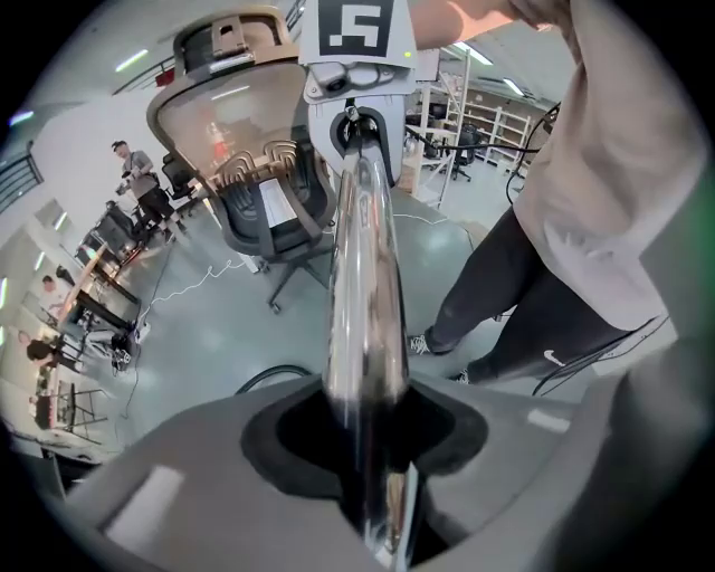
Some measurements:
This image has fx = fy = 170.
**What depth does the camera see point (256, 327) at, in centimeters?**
I'd say 92.0 cm.

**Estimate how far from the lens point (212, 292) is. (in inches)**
Point (212, 292) sits about 43.1 in away.

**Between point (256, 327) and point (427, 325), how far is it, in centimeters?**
I'd say 100.7 cm.

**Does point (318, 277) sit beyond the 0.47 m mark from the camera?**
yep

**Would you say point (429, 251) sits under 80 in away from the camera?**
yep

